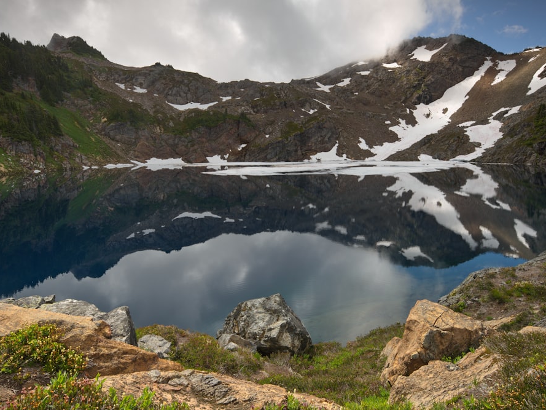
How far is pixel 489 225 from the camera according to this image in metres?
35.8

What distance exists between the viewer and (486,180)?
7270 cm

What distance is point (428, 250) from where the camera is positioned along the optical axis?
29017mm

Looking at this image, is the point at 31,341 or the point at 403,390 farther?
the point at 403,390

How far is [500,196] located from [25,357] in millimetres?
64011

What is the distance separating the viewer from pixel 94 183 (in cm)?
7453

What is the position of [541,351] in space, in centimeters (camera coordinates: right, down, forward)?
(540, 295, 624)

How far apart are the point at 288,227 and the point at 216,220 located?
11.1 metres

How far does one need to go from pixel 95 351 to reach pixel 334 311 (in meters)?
14.5

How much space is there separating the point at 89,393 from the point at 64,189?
73.0 meters

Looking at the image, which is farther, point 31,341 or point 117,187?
point 117,187

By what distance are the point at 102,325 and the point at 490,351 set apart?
10411 mm

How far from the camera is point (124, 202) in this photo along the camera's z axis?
52754 mm

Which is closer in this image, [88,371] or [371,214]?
[88,371]

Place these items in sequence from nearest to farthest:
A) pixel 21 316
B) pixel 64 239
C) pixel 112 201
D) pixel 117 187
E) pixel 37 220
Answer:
pixel 21 316, pixel 64 239, pixel 37 220, pixel 112 201, pixel 117 187

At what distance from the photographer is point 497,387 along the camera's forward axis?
555 cm

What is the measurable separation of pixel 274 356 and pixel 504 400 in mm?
10220

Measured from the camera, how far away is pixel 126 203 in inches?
2039

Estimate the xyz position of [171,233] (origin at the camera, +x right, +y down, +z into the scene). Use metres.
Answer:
(-12.70, 3.55, 36.58)

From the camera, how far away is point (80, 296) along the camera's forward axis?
19891mm

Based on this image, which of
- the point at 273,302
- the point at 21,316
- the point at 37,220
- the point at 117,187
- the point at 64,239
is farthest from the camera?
the point at 117,187

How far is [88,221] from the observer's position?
40.3 metres

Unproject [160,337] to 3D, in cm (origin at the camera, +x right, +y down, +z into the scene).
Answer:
(-490, 575, 1271)
